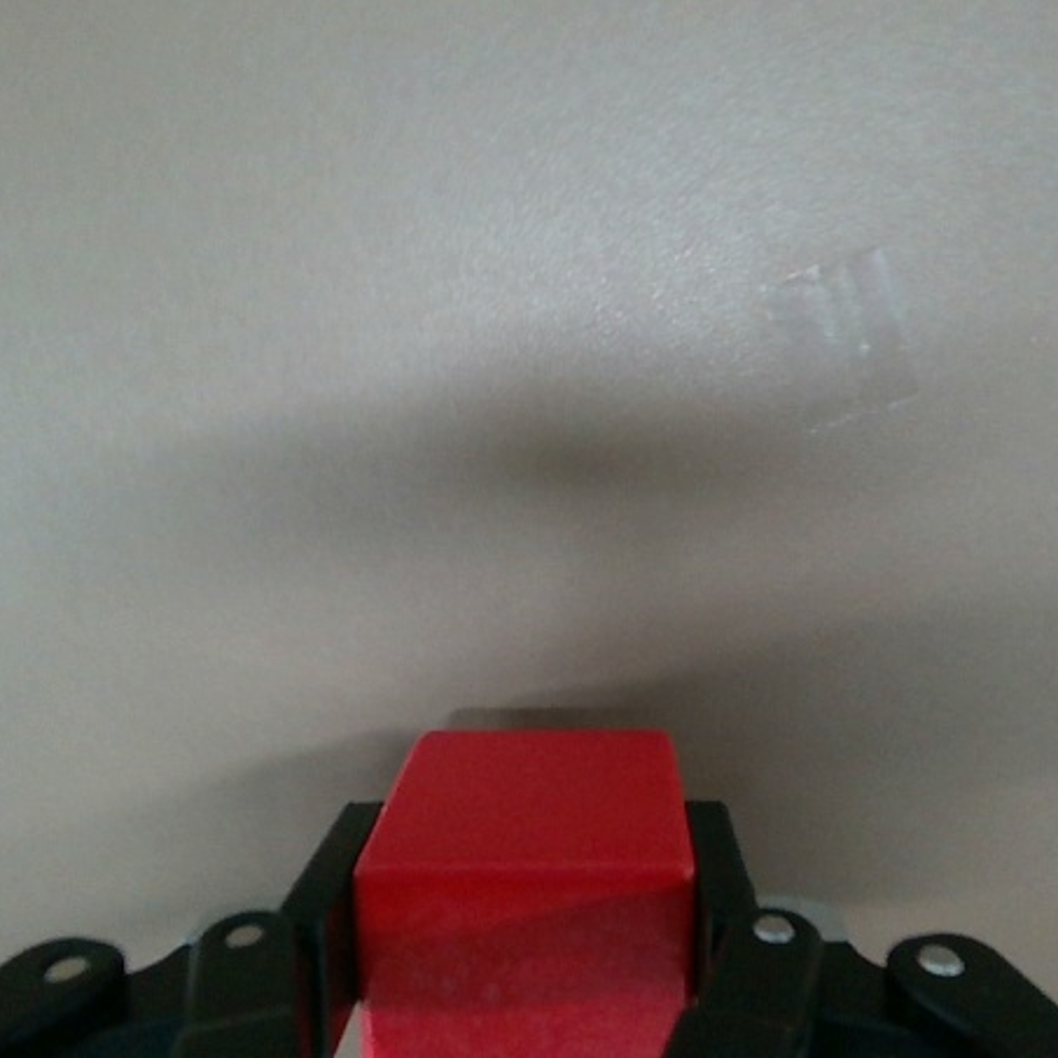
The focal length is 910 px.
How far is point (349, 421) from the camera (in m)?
0.178
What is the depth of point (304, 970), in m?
0.116
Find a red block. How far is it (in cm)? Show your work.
Location: (526, 869)
Opposite edges: (356, 894), (692, 894)
Size in pixels = 692 - 356 = 336 px
Physical size ≈ 4.7 cm
Depth = focal length × physical size / size in pixels = 910 × 4.7 / 336 = 12.7 cm
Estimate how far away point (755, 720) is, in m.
0.185
